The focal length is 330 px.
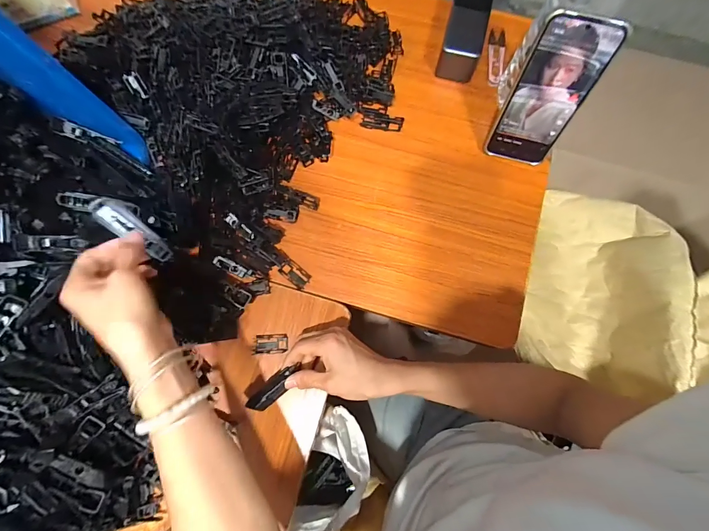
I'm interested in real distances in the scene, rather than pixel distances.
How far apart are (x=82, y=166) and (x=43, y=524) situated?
0.358 meters

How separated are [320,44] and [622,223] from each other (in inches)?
33.40

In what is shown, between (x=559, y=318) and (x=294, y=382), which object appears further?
(x=559, y=318)

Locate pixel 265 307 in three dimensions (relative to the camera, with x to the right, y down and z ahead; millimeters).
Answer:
(-110, 52, 412)

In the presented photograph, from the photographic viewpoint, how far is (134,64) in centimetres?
43.2

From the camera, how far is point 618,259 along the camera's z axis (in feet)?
2.463

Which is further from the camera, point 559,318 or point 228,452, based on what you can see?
point 559,318

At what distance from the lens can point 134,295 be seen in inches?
10.55

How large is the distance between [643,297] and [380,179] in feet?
2.169

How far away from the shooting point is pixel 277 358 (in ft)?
1.298

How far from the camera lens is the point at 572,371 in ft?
2.467

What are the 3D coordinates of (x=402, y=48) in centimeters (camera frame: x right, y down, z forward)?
(7.1, -32.3, 47.9)

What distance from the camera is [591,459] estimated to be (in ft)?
0.739

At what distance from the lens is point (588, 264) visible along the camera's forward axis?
2.725ft

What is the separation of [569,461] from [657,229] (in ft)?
2.655

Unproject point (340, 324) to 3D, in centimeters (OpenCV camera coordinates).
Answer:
(-1.6, 7.1, 40.1)

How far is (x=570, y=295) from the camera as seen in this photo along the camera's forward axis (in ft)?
2.641

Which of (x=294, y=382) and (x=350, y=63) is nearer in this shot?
(x=294, y=382)

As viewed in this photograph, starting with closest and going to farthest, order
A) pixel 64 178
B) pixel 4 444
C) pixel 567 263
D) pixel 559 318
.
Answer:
pixel 4 444 < pixel 64 178 < pixel 559 318 < pixel 567 263

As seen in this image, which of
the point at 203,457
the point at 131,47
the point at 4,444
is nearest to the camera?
the point at 203,457

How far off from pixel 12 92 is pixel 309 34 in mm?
323

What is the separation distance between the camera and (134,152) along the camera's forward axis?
422 millimetres

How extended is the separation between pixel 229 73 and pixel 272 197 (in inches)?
6.16
